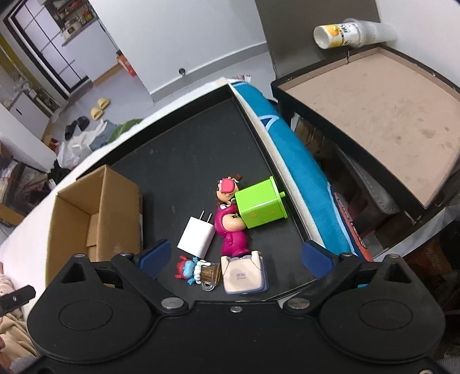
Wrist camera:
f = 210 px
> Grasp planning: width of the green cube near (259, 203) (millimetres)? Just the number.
57
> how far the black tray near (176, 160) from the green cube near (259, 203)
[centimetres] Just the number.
19.5
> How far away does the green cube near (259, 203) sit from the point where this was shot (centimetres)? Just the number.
23.6
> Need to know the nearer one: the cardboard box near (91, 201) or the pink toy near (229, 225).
pink toy
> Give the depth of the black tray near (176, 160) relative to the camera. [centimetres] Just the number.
36.4
